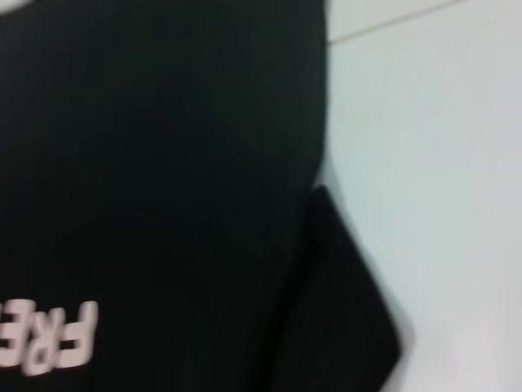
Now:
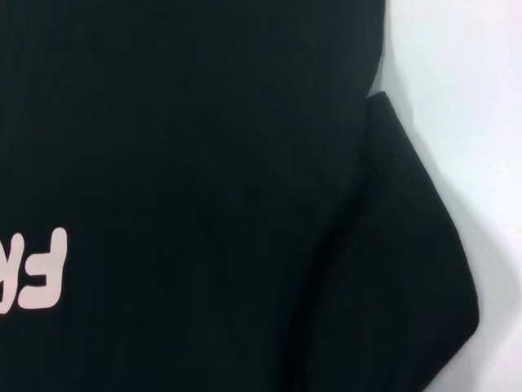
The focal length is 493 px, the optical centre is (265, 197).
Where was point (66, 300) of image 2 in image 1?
[96, 359]
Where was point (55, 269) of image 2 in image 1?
[88, 334]
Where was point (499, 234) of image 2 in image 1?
[404, 288]
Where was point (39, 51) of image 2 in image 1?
[76, 161]
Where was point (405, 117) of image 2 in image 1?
[340, 203]
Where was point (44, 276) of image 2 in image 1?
[79, 340]
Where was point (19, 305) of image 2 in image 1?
[60, 364]
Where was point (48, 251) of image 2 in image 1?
[83, 320]
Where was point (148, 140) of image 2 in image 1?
[158, 228]
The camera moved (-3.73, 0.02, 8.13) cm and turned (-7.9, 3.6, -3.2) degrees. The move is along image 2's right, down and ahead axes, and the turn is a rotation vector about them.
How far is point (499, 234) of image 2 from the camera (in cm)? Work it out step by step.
Match in image 1: (404, 288)
Lens distortion: small
Without the rotation = (404, 288) rotated by (7.9, -3.6, 3.2) degrees = (366, 225)
Disparity in x = 366 - 499 = -133 px
Pixels from centre = 366 - 265 = 101 px
Depth = (focal length × move right - pixels from centre × move ahead) / disparity = (493 × (-3.73) - 101 × 8.13) / (-133) = (-1838.89 - 821.13) / (-133) = -2660.02 / (-133) = 20.0 cm
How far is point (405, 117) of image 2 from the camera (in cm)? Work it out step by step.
Match in image 1: (340, 203)
Lens distortion: small
Without the rotation = (340, 203) rotated by (7.9, -3.6, 3.2) degrees = (310, 138)
Disparity in x = 310 - 405 = -95 px
Pixels from centre = 310 - 265 = 45 px
Depth = (focal length × move right - pixels from centre × move ahead) / disparity = (493 × (-3.73) - 45 × 8.13) / (-95) = (-1838.89 - 365.85) / (-95) = -2204.74 / (-95) = 23.2 cm
